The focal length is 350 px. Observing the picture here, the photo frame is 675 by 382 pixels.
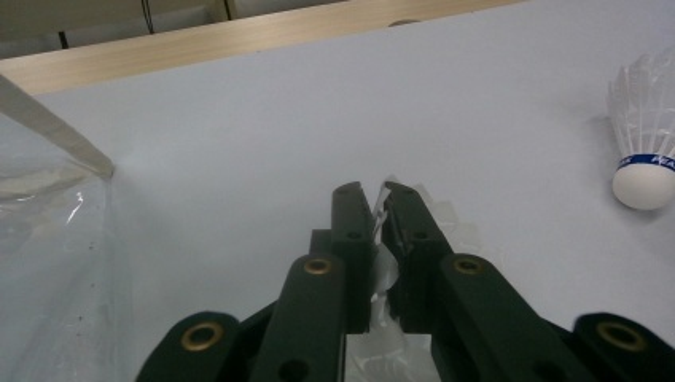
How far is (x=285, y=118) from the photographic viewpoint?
0.225 m

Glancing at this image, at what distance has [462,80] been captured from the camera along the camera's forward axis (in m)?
0.254

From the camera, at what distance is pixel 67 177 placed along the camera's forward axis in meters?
0.187

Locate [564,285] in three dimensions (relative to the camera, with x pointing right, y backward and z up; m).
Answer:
(0.104, -0.157, -0.043)

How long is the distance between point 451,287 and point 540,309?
0.373ft

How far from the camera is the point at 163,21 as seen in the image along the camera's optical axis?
1200 millimetres

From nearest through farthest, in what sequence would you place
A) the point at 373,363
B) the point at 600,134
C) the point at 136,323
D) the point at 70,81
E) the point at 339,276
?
1. the point at 339,276
2. the point at 373,363
3. the point at 136,323
4. the point at 600,134
5. the point at 70,81

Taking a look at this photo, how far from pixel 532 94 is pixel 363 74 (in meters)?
0.121

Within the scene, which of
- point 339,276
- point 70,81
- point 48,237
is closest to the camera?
point 339,276

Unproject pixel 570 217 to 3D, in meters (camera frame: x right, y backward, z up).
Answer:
(0.122, -0.180, -0.014)

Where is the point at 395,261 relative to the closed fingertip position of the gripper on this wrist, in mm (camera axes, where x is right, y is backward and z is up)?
(4, 32, -9)

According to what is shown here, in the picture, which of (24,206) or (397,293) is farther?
(24,206)

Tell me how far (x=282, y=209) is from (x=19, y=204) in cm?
13.7

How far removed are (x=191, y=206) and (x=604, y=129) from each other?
10.13 inches

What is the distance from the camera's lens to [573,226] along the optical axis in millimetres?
177

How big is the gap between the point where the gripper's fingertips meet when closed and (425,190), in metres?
0.086

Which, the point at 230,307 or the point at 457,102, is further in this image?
the point at 457,102

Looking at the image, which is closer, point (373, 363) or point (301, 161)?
point (373, 363)

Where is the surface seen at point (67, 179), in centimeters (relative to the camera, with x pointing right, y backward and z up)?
(-14.7, -18.7, 0.7)

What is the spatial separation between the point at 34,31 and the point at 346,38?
141.2cm

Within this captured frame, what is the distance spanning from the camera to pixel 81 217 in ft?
0.577

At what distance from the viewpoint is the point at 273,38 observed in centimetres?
32.9

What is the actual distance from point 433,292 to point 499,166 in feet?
0.500

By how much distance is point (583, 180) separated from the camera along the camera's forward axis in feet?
0.641

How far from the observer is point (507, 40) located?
0.950 ft

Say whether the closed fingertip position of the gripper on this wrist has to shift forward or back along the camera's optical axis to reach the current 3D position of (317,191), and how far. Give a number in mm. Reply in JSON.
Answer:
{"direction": "forward", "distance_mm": 76}

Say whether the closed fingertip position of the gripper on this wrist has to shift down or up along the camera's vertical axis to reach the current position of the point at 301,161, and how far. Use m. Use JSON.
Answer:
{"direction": "up", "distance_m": 0.025}
